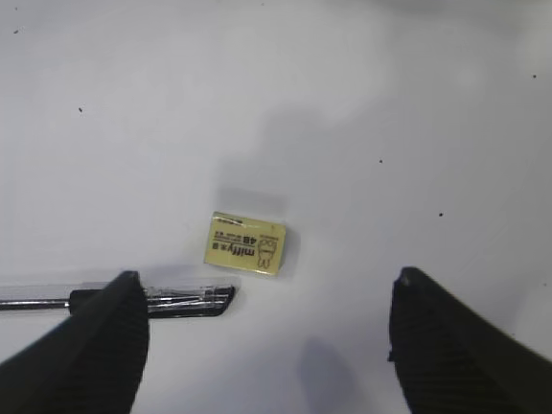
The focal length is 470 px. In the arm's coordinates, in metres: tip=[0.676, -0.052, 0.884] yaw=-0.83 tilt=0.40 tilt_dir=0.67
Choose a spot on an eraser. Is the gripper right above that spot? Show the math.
Eraser: at (244, 244)
Going straight down, the gripper lands at: (259, 238)
Gap right in the image: about -0.006 m
Gap up in the image: about -0.002 m
Image right, in the arm's axes = (cos(yaw), sin(yaw)) = (cos(-0.83), sin(-0.83)) = (0.675, -0.738)
Image up, in the arm's axes = (-sin(yaw), cos(yaw)) = (0.738, 0.675)
Move = gap right * image right + gap up * image up = -0.006 * (0.675, -0.738) + (-0.002) * (0.738, 0.675) = (-0.006, 0.003) m
Target = tip + move = (0.676, -0.052) + (-0.006, 0.003) = (0.670, -0.049) m
Distance to move = sqrt((-0.006)^2 + 0.003^2) = 0.007 m
Lined up (within 0.02 m)? 0.007 < 0.02, so yes
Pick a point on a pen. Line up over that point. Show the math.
Pen: at (187, 303)
Going straight down, the gripper lands at: (259, 238)
Gap right in the image: about -0.031 m
Gap up in the image: about -0.028 m
Image right, in the arm's axes = (cos(yaw), sin(yaw)) = (cos(-0.83), sin(-0.83)) = (0.675, -0.738)
Image up, in the arm's axes = (-sin(yaw), cos(yaw)) = (0.738, 0.675)
Move = gap right * image right + gap up * image up = -0.031 * (0.675, -0.738) + (-0.028) * (0.738, 0.675) = (-0.042, 0.004) m
Target = tip + move = (0.676, -0.052) + (-0.042, 0.004) = (0.634, -0.048) m
Distance to move = sqrt((-0.042)^2 + 0.004^2) = 0.042 m
Lined up before moving (within 0.02 m)? 0.042 >= 0.02, so no
